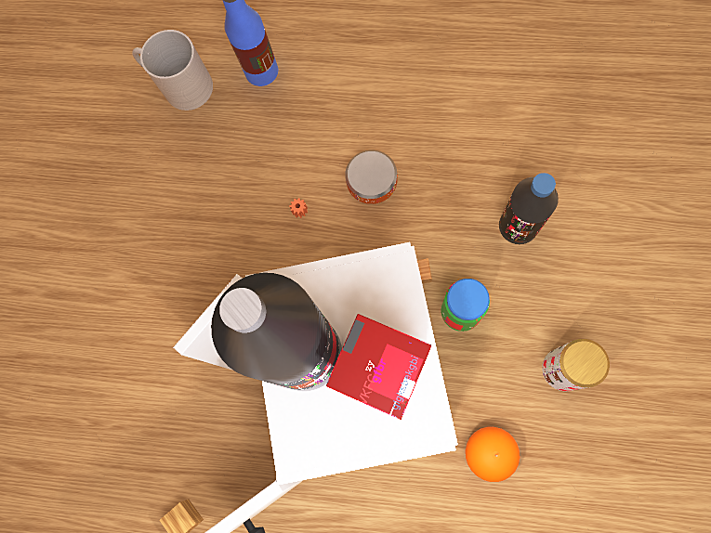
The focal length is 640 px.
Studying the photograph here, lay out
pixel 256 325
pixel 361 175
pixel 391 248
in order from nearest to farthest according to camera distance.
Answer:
pixel 256 325 → pixel 391 248 → pixel 361 175

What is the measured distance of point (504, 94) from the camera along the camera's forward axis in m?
1.101

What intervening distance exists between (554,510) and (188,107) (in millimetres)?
881

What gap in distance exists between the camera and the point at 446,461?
3.179 ft

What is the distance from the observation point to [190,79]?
105.9cm

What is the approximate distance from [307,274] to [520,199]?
0.332m

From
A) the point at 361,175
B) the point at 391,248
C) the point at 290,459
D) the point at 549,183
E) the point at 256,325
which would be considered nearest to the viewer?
the point at 256,325

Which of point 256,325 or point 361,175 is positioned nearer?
point 256,325

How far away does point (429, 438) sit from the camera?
723 millimetres

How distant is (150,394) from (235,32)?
0.581m

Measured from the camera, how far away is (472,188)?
1066 mm

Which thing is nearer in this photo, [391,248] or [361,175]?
[391,248]

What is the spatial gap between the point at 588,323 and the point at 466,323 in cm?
21.7

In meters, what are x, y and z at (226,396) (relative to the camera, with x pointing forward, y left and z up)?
(1.014, 0.203, -0.206)

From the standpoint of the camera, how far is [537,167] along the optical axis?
1066mm

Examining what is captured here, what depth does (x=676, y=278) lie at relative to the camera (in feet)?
3.308

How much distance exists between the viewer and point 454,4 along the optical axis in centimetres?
114.8

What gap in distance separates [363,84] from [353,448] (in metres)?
0.657

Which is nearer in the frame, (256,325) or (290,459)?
(256,325)

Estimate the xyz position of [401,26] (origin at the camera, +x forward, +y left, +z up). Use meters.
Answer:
(1.145, -0.081, 0.427)

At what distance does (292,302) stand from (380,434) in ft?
0.933

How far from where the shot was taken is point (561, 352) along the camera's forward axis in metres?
0.879

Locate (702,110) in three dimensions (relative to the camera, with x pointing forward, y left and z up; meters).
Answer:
(1.069, -0.575, 0.258)
